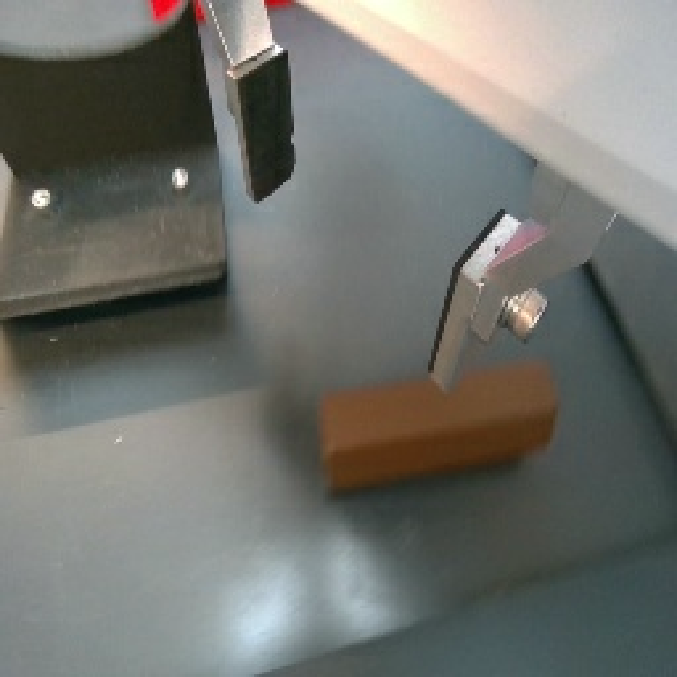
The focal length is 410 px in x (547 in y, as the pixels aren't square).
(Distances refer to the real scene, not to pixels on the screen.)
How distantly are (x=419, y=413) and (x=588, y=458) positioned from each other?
9.4 centimetres

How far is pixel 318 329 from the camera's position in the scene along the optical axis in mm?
217

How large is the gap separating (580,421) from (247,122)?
0.613 feet

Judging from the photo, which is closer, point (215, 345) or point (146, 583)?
point (146, 583)

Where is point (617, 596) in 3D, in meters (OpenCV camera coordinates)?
(0.111, 0.075, 0.158)

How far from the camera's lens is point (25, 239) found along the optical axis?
0.221m

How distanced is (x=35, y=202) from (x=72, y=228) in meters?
0.023

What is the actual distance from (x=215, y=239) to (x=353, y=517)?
0.133m

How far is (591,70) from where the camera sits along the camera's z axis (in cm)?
6.1

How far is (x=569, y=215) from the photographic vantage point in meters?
0.086

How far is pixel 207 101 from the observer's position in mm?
238

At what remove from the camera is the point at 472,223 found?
0.250m

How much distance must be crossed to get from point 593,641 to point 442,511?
0.205ft

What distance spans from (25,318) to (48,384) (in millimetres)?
35

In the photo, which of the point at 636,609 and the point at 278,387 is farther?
the point at 278,387

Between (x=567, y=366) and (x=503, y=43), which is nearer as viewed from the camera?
(x=503, y=43)

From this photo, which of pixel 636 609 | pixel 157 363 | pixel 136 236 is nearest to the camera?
pixel 636 609

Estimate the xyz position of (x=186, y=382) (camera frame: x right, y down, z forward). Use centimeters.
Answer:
(-7.1, 1.6, 20.2)

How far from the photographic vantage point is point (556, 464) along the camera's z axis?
0.639 feet

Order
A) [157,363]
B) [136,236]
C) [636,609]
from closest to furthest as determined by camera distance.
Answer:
1. [636,609]
2. [157,363]
3. [136,236]

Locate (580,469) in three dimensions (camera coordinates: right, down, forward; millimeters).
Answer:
(119, 47, 194)

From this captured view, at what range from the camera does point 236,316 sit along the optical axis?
0.218 meters

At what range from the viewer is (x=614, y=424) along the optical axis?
0.204 metres
